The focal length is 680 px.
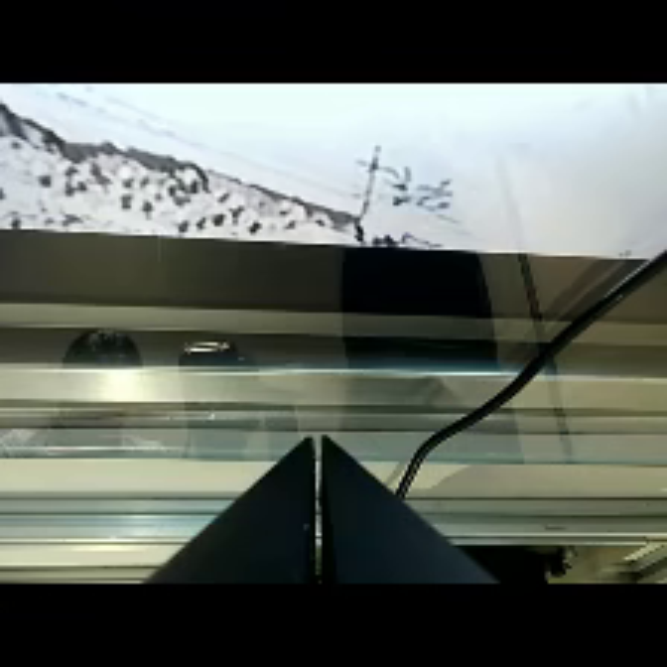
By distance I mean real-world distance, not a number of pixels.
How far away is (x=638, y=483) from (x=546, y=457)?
0.262 feet

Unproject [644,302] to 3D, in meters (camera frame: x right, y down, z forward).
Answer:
(0.229, -0.044, 0.441)

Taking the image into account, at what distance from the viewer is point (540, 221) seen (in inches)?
9.70

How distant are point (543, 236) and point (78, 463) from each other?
1.019 feet

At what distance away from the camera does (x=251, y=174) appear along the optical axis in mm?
221

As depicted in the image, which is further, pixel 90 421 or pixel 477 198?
pixel 90 421

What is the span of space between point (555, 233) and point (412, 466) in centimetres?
22.5

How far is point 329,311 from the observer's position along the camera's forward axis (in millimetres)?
437

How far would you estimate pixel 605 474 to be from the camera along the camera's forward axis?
1.511ft

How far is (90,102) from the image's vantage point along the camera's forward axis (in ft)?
0.642

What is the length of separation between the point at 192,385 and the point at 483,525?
0.242m

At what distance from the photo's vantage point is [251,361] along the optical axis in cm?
42.8

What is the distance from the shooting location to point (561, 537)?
506mm

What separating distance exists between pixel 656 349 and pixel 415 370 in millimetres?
160

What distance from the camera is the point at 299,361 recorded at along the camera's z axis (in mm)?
428

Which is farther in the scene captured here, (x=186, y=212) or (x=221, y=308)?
(x=221, y=308)

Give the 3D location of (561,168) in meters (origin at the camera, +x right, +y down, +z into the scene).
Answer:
(0.091, -0.068, 0.229)

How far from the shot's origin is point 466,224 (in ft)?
0.790

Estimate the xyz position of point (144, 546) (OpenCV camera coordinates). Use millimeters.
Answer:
(-101, 122, 473)

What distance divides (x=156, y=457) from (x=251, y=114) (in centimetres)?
27.9

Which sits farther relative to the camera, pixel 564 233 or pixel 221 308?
pixel 221 308
